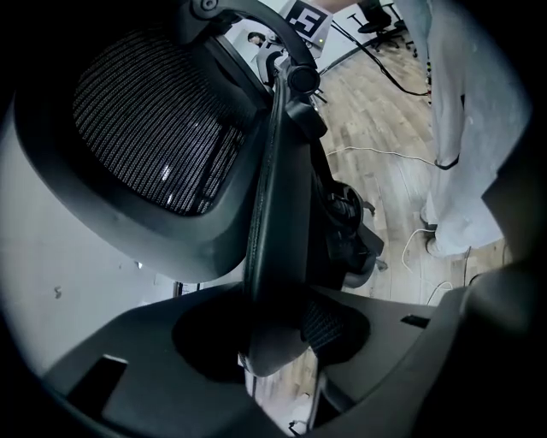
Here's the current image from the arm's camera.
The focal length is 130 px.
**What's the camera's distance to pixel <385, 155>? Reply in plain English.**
Somewhere near 75.8 centimeters.

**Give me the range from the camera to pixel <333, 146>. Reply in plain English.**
Approximately 118.8 centimeters.

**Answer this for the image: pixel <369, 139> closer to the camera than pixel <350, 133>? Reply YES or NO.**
YES

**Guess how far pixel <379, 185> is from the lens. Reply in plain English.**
77.4 centimeters.

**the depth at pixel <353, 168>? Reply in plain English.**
I'd estimate 97.1 centimeters.

